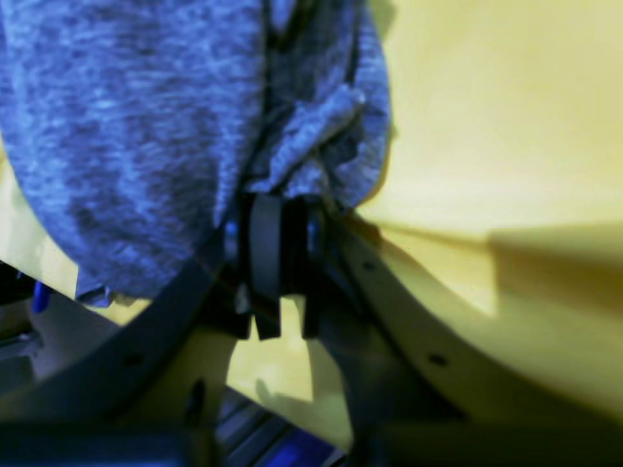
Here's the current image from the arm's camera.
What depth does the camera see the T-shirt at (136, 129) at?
4.2 inches
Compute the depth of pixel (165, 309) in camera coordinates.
2.8 inches
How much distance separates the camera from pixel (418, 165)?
4.2 inches
